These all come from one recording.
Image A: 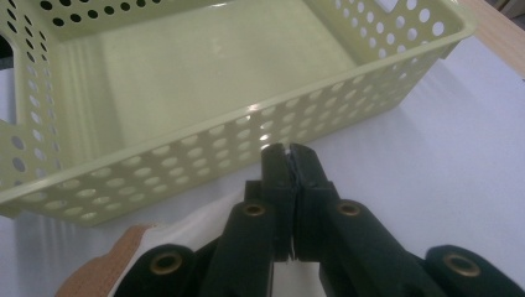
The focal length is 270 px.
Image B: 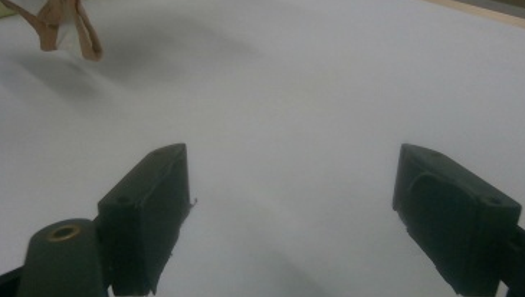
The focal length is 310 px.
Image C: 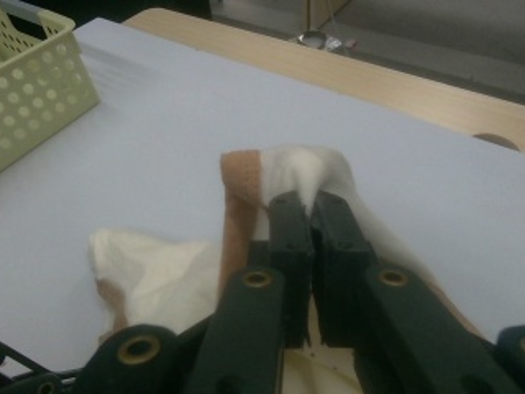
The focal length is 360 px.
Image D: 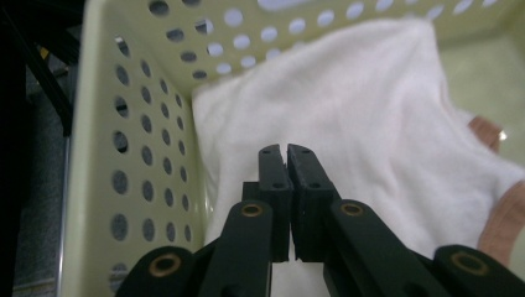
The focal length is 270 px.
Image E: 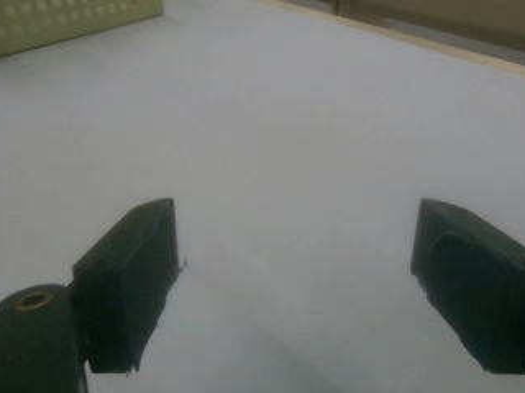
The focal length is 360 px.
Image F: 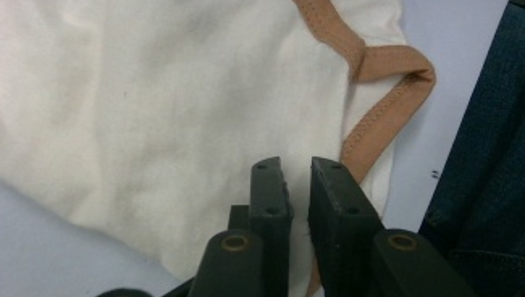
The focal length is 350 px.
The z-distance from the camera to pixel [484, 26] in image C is sixty-six inches.
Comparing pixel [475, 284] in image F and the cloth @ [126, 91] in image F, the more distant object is pixel [475, 284] in image F.
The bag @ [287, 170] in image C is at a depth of five inches.
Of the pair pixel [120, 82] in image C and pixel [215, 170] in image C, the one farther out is pixel [120, 82] in image C.
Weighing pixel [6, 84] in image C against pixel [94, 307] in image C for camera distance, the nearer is pixel [94, 307] in image C.
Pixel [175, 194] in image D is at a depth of five inches.
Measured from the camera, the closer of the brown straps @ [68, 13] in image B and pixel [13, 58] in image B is the brown straps @ [68, 13] in image B.
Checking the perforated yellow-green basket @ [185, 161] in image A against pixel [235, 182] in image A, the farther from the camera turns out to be pixel [235, 182] in image A.
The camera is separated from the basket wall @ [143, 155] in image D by four inches.
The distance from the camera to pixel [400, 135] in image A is nine inches.
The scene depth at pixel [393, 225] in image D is five inches.
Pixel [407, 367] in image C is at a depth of two inches.
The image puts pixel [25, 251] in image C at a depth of eleven inches.
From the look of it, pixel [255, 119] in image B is nine inches from the camera.
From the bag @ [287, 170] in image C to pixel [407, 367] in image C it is three inches.
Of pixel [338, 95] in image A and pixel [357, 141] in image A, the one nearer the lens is pixel [338, 95] in image A.
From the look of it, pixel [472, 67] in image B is eleven inches from the camera.
